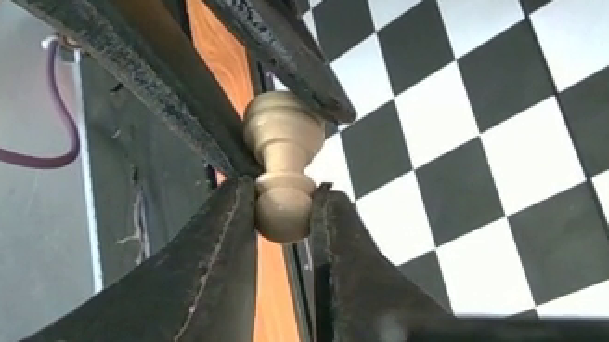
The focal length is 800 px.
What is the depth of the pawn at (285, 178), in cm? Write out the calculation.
Physical size: about 2.9 cm
Endpoints: (285, 92), (285, 242)
Apparent size = 242 - 92 = 150 px
Distance = focal length * physical size / apparent size = 800 * 2.9 / 150 = 15.5 cm
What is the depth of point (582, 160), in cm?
29.1
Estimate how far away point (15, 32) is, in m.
0.712
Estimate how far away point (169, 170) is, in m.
0.507
